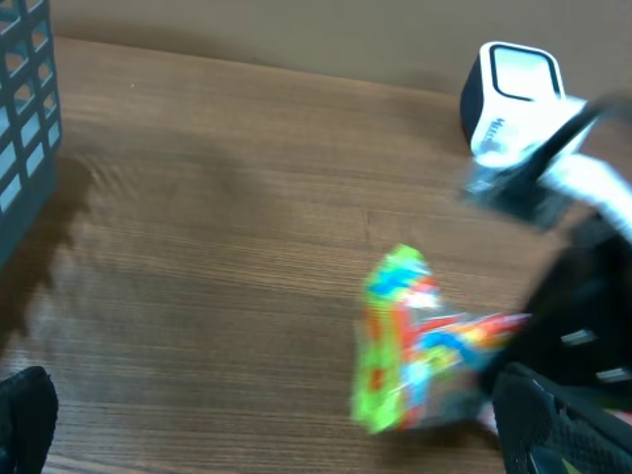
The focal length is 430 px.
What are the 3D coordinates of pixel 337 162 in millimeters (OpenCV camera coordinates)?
(20, -74, 430)

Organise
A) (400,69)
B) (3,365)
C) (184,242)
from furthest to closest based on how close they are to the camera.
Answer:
(400,69) → (184,242) → (3,365)

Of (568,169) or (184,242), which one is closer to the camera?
(568,169)

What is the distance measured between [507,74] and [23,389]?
0.52m

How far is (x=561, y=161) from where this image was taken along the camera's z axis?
17.5 centimetres

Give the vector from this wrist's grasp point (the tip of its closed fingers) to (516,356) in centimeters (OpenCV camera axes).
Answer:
(9.9, 2.0, 10.5)

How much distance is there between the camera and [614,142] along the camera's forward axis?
576 millimetres

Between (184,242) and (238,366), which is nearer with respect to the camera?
(238,366)

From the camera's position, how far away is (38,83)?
10.25 inches

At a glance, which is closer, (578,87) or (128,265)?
(128,265)

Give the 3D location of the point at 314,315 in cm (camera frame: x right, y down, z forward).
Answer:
(-0.2, 5.2, 28.7)

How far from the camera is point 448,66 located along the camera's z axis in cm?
58.7

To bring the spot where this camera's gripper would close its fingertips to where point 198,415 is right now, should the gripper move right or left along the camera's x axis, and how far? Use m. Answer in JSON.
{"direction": "left", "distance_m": 0.054}

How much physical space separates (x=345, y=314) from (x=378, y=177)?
0.579ft

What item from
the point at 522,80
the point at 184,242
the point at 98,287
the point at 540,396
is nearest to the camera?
the point at 540,396

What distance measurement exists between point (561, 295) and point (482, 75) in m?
0.36

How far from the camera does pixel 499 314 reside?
320mm

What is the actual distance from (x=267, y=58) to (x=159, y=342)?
0.45m

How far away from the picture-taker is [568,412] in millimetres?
76

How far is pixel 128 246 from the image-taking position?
0.30m

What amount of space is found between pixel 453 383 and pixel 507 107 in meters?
0.34

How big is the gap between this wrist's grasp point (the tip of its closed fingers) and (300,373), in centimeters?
16.7

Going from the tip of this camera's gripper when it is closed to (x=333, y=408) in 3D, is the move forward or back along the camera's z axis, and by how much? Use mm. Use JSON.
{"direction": "forward", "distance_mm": 147}

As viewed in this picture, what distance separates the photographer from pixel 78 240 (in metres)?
0.29

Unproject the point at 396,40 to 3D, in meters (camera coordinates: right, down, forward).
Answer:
(0.103, -0.255, 0.563)

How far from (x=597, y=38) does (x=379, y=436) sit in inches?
22.81

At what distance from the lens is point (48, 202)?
12.47 inches
